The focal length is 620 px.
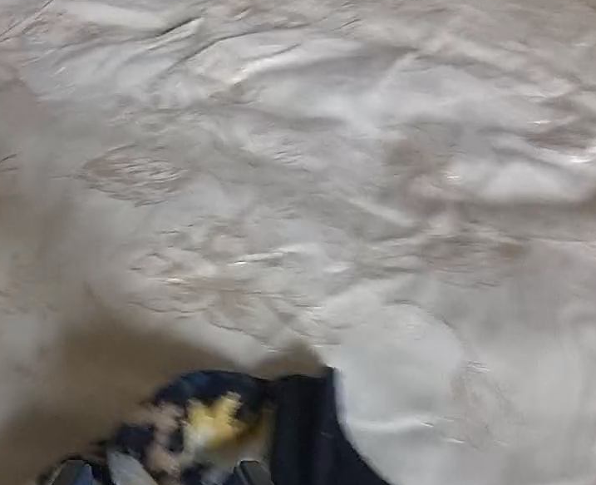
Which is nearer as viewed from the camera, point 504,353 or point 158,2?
point 504,353

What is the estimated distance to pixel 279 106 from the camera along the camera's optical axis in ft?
1.233

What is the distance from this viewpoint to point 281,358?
10.03 inches

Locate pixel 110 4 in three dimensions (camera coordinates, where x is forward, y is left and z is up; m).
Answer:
(0.446, 0.137, 0.191)

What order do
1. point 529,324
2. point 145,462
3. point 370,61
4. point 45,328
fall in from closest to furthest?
1. point 145,462
2. point 45,328
3. point 529,324
4. point 370,61

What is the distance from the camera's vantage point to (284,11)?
46.6 cm

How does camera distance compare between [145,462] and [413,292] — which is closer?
[145,462]

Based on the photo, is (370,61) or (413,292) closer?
(413,292)

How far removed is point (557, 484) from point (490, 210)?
0.157m

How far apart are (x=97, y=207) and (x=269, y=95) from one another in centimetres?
14.1

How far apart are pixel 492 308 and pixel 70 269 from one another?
0.657ft

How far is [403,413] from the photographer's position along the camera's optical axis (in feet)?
0.816

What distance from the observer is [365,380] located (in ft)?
0.841

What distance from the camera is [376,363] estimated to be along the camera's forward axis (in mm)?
262

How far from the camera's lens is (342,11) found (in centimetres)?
47.8

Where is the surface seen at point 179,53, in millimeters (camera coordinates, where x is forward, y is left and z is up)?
(402, 75, 129)

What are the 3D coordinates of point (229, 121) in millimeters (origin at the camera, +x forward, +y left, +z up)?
(358, 38, 71)

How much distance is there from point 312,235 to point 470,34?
289mm

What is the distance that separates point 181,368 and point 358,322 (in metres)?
0.082

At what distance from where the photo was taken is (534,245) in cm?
32.4

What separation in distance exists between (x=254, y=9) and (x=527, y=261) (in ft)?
0.925

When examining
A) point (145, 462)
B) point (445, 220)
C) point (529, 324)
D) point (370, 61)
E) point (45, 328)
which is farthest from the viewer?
point (370, 61)

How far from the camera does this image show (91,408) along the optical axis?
228 millimetres
